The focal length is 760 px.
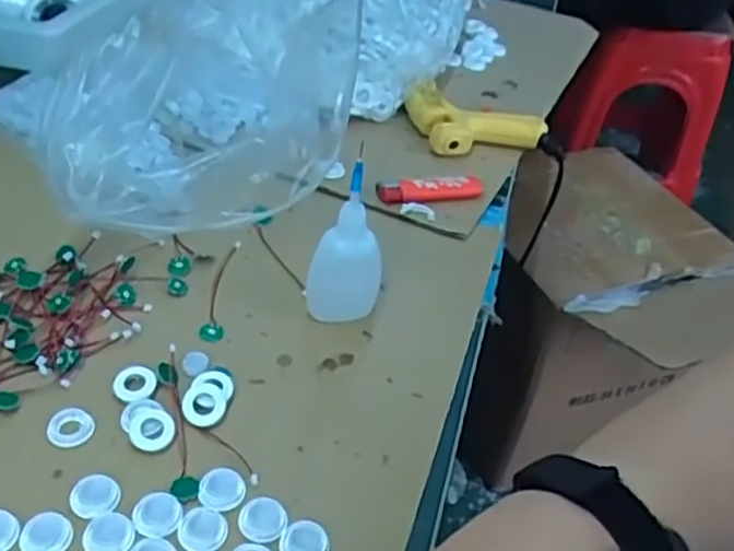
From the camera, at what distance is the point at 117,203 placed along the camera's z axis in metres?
0.46

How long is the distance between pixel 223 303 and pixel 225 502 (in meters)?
0.15

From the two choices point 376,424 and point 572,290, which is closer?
point 376,424

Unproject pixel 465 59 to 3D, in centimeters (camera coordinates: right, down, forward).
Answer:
(10.2, -22.3, 78.8)

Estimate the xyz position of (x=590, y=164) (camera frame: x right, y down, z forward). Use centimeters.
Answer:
(36.1, -18.0, 124.9)

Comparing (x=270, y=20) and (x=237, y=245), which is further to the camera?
(x=270, y=20)

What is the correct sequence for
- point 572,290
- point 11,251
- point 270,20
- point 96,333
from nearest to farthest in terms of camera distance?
point 96,333, point 11,251, point 270,20, point 572,290

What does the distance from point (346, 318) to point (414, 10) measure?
1.252 feet

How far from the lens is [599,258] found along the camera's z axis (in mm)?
1068

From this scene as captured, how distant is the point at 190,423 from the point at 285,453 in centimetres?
5.3

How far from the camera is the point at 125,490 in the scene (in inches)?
14.34

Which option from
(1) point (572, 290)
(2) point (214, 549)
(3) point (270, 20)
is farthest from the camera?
(1) point (572, 290)

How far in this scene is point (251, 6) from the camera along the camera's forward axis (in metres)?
0.71

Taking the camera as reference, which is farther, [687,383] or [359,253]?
[359,253]

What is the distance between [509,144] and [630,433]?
372mm

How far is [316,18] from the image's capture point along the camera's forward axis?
0.55m

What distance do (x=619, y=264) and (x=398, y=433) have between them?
0.74 meters

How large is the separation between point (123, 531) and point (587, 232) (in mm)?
880

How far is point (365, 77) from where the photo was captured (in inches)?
26.07

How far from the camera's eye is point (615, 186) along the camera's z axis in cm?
123.4

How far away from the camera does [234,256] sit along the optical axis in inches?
19.97

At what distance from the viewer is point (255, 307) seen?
47.5 cm

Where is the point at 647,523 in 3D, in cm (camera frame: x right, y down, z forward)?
(10.3, 9.1, 28.4)
